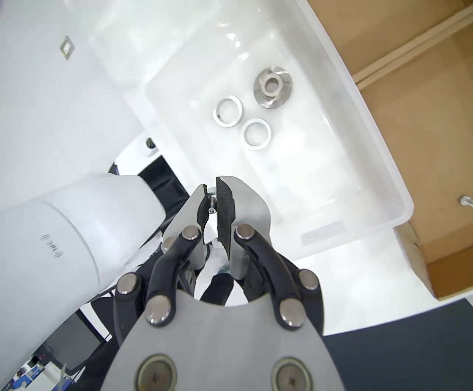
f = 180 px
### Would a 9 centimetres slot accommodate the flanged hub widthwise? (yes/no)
Yes.

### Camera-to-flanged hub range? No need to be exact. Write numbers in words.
Twenty-five centimetres.

